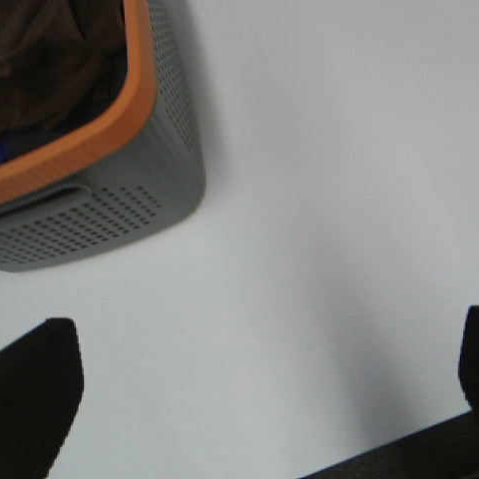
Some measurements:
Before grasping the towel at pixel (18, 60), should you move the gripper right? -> Nope
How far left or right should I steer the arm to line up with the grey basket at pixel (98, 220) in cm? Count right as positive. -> -13.5
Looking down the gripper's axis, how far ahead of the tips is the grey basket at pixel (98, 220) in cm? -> 28.2
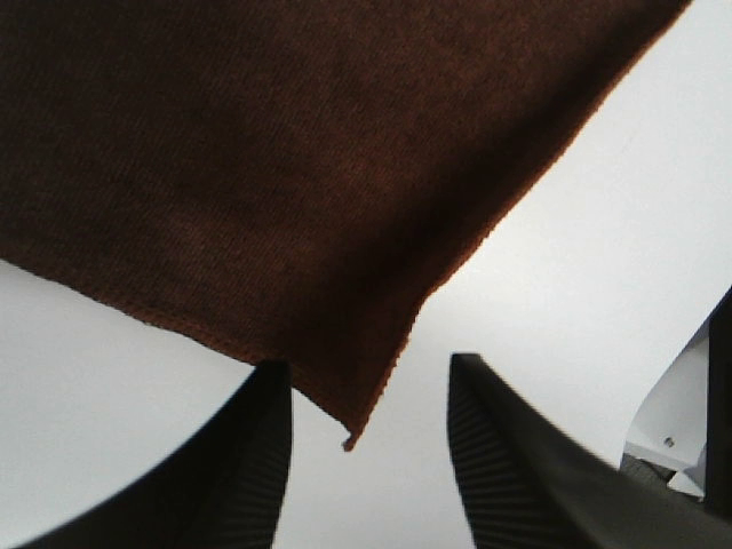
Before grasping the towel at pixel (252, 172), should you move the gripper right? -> Nope
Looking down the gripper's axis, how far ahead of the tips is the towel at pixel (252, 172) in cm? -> 4.3
